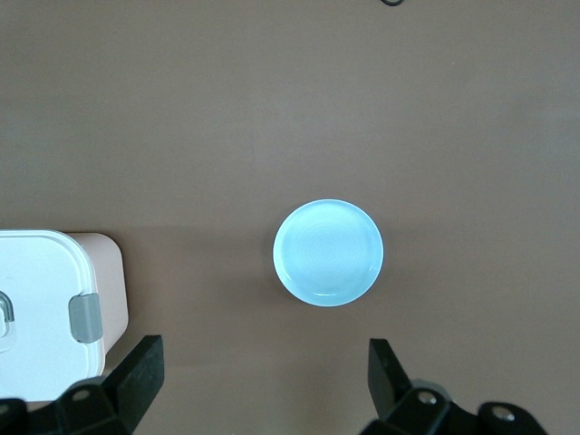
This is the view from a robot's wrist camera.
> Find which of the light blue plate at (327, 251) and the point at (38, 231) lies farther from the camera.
the light blue plate at (327, 251)
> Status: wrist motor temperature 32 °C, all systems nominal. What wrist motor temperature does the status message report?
The reported wrist motor temperature is 32 °C.
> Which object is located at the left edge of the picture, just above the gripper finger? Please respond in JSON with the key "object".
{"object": "white container with a lid and grey clasp"}
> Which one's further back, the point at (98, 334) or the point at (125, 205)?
the point at (125, 205)
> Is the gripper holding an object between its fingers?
No, it is not.
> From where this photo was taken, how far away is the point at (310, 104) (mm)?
about 582 mm
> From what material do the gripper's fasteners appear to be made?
Apparently metal.
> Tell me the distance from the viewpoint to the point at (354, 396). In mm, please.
about 643 mm
